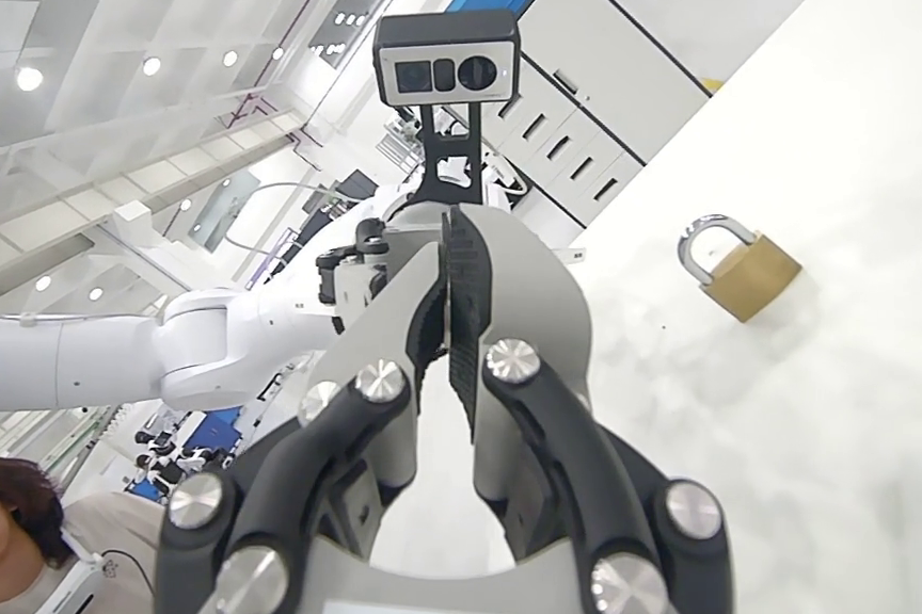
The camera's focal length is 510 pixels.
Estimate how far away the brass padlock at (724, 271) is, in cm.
26.1
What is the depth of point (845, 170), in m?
0.284
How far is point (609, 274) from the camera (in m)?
0.462
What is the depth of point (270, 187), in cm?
614.9
